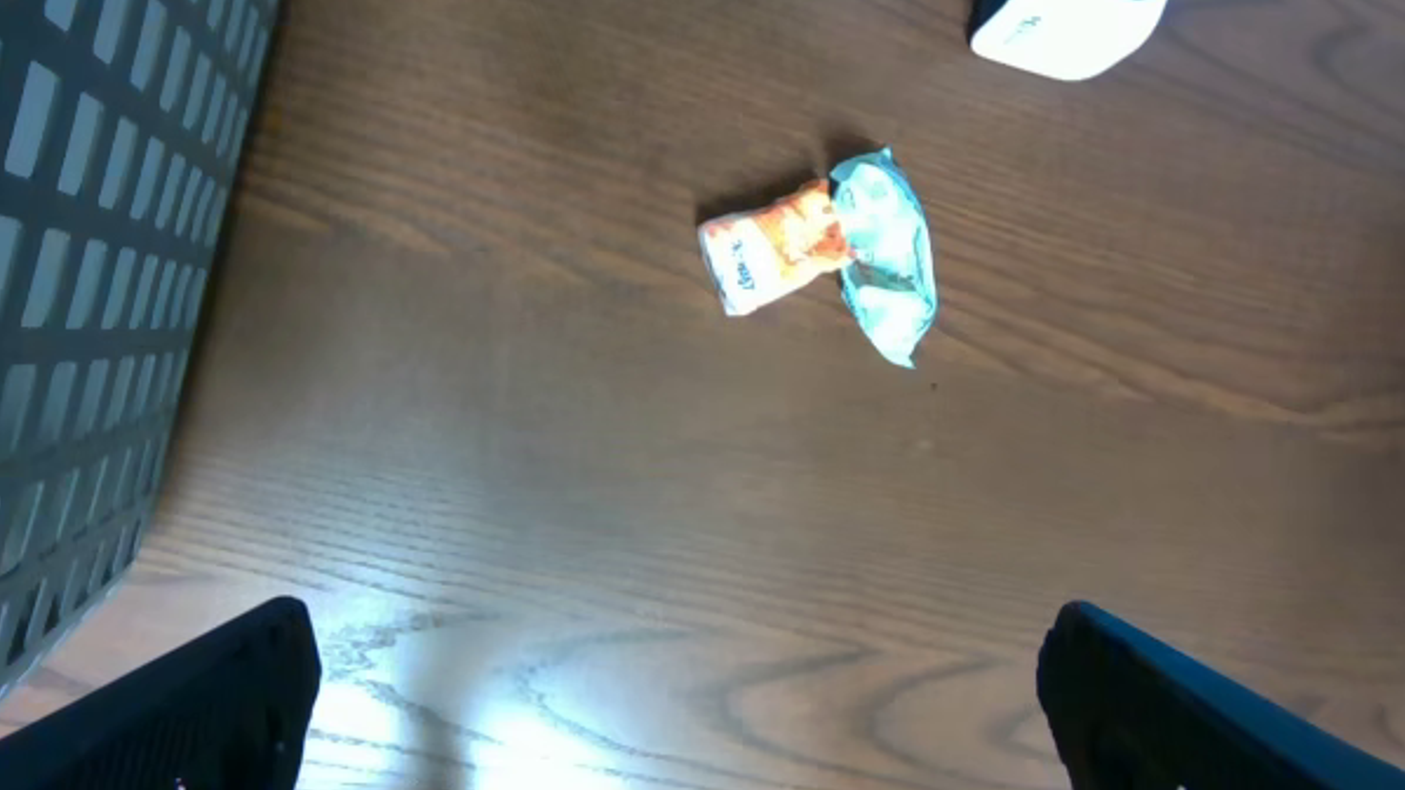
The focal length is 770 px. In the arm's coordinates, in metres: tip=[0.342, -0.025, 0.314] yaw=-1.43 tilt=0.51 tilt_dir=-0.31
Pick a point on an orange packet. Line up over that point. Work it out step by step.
Orange packet: pixel (774, 245)
Going straight down, the gripper lands at: (524, 437)
Offset right in the image ≈ 0.123 m
Offset up in the image ≈ 0.102 m
Image right, in the arm's axes = (cos(yaw), sin(yaw)) = (cos(-1.43), sin(-1.43)) = (0.140, -0.990)
Image up, in the arm's axes = (-sin(yaw), cos(yaw)) = (0.990, 0.140)
Move = offset right × image right + offset up × image up = 0.123 × (0.140, -0.990) + 0.102 × (0.990, 0.140) = (0.118, -0.107) m
Goal = tip + move = (0.342, -0.025) + (0.118, -0.107) = (0.460, -0.132) m
Length of the move = √(0.118² + (-0.107)²) = 0.159 m
Already lined up (within 0.02 m)? 0.159 ≥ 0.02, so no
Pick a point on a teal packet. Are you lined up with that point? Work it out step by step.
Teal packet: pixel (889, 276)
Going straight down, the gripper lands at: (524, 437)
Offset right in the image ≈ 0.190 m
Offset up in the image ≈ 0.089 m
Image right, in the arm's axes = (cos(yaw), sin(yaw)) = (cos(-1.43), sin(-1.43)) = (0.140, -0.990)
Image up, in the arm's axes = (-sin(yaw), cos(yaw)) = (0.990, 0.140)
Move = offset right × image right + offset up × image up = 0.190 × (0.140, -0.990) + 0.089 × (0.990, 0.140) = (0.115, -0.176) m
Goal = tip + move = (0.342, -0.025) + (0.115, -0.176) = (0.457, -0.201) m
Length of the move = √(0.115² + (-0.176)²) = 0.210 m
Lined up (within 0.02 m)? 0.210 ≥ 0.02, so no
